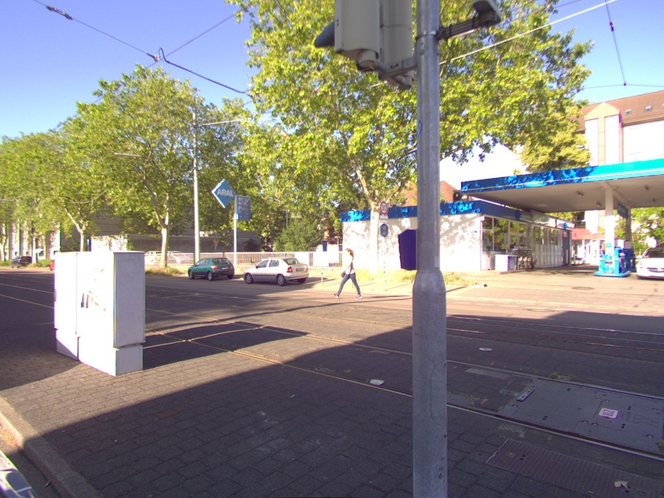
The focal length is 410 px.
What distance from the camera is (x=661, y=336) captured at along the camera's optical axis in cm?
683

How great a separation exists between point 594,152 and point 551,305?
47715 mm

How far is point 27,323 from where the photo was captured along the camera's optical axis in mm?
8408

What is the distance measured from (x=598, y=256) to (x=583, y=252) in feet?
4.90

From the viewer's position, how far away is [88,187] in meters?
34.3

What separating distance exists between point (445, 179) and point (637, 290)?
17.0 metres

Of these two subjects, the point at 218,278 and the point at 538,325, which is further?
the point at 218,278

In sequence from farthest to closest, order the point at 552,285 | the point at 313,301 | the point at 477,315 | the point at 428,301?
the point at 552,285
the point at 428,301
the point at 313,301
the point at 477,315

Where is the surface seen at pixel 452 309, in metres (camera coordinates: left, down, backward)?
(-3.09, 1.52, -10.71)

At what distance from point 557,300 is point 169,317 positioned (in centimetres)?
1178

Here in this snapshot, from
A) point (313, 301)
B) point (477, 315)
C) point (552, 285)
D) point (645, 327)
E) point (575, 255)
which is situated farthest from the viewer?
point (575, 255)

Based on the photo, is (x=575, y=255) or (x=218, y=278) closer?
(x=218, y=278)

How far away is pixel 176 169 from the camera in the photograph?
31.1 meters

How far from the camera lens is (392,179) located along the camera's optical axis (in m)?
22.5

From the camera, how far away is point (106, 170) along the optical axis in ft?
98.5

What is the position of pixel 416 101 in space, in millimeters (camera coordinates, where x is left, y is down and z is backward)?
(-369, -630, -1838)

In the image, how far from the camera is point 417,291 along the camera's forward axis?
17160mm

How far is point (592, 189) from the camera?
74.0ft

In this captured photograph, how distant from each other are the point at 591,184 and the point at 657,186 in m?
3.92

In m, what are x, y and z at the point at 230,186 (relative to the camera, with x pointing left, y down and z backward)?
(8.02, -4.84, -32.56)

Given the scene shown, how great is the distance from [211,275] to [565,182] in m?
19.9

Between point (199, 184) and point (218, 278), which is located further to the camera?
point (199, 184)

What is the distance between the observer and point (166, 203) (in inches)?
1444
